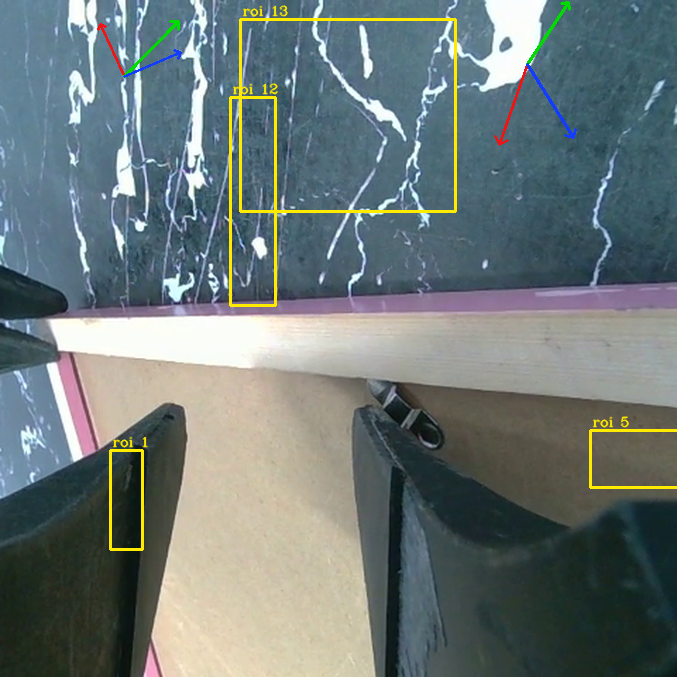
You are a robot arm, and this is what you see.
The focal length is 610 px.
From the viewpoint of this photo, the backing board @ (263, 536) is 8 in away.
